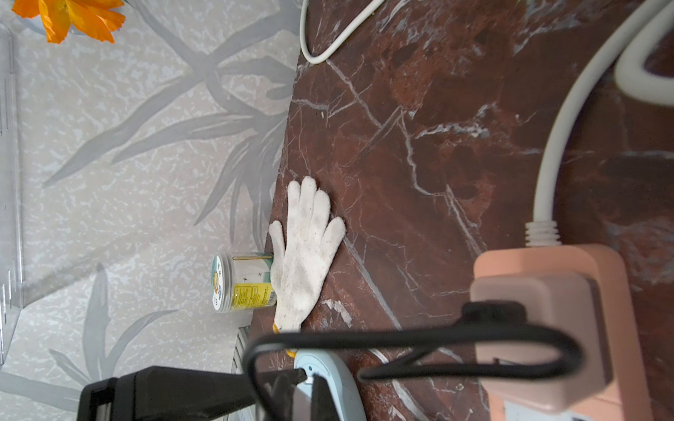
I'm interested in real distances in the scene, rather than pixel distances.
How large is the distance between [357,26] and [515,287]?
28.3 centimetres

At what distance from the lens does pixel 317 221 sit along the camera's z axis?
0.337m

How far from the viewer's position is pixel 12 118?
0.973ft

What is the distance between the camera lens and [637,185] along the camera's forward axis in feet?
0.475

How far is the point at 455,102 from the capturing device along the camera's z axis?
0.216 metres

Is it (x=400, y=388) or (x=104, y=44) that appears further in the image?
(x=104, y=44)

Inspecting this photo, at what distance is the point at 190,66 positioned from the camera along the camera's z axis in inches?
15.12

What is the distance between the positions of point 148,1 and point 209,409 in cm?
43.0

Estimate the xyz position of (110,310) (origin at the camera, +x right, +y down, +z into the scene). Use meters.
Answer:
(-0.374, 0.155, 0.421)

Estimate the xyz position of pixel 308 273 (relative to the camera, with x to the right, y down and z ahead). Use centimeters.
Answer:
(-3.6, 7.2, 34.5)

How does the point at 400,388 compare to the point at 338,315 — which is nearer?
the point at 400,388

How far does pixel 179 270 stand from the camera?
46.2cm

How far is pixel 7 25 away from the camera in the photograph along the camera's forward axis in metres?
0.278

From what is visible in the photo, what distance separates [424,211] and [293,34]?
35.7 centimetres

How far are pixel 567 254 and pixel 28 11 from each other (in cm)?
37.7

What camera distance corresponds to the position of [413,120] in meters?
0.244

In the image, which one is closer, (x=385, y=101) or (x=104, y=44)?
(x=385, y=101)

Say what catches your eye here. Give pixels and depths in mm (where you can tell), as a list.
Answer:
- orange power strip [626,350]: 131 mm
- black cable [408,336]
